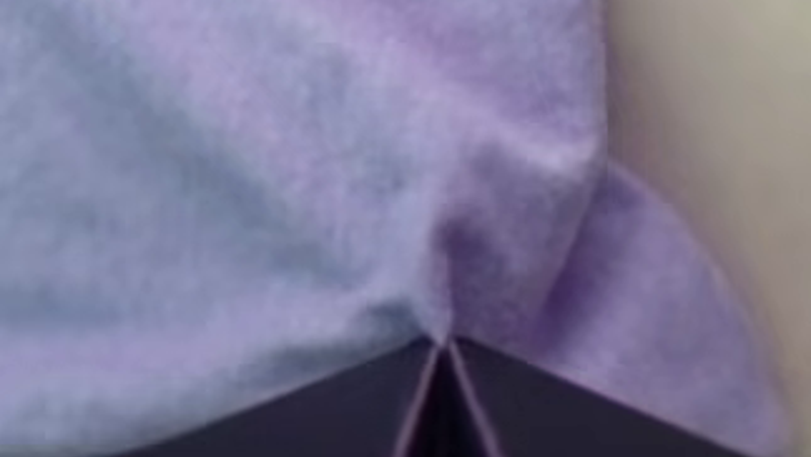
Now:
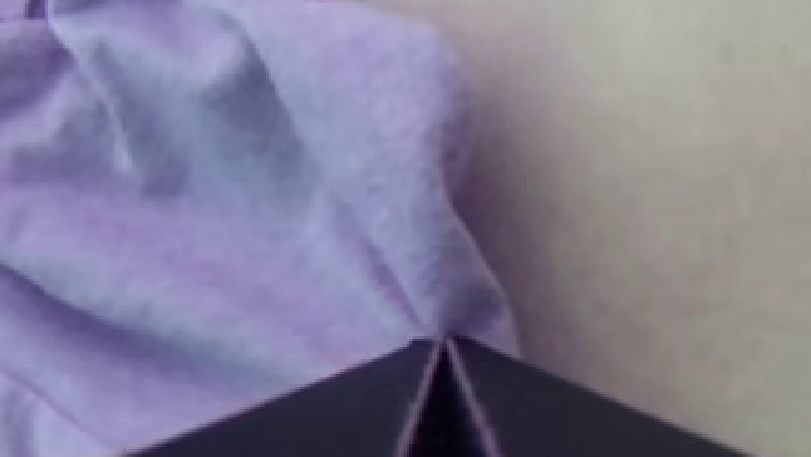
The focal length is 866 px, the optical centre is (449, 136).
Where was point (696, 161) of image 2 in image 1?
out of view
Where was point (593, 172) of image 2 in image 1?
out of view
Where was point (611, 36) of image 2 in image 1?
out of view
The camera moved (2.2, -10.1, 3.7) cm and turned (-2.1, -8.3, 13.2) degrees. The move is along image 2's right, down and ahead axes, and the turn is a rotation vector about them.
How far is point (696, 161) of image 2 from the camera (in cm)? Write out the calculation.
Match in image 1: out of view, so can't triangulate
Estimated depth: about 11.9 cm
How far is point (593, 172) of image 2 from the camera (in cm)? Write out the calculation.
Match in image 1: out of view, so can't triangulate
Estimated depth: about 12.7 cm
